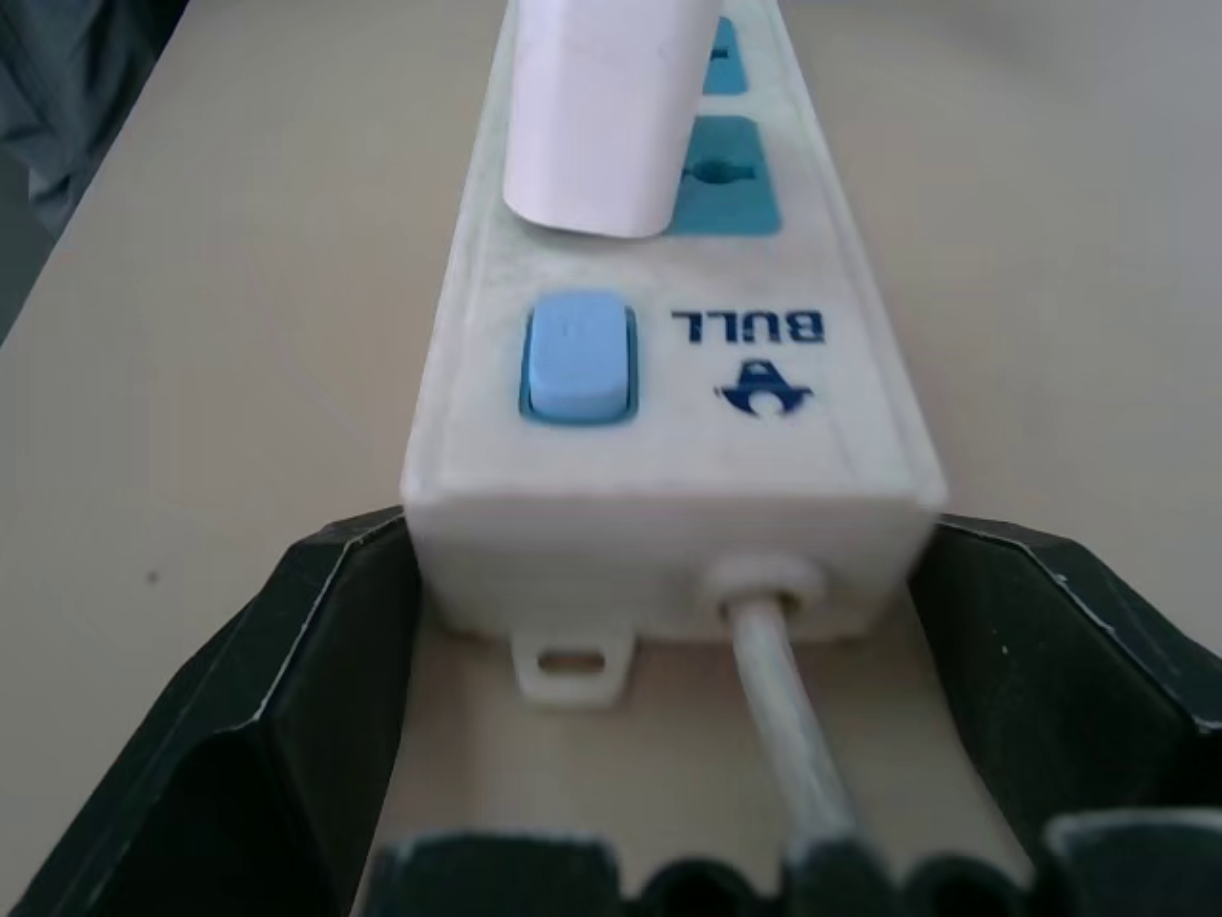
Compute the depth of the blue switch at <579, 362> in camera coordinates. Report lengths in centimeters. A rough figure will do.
8cm
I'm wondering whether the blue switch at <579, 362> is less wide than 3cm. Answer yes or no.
yes
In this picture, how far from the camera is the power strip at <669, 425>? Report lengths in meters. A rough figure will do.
0.08m
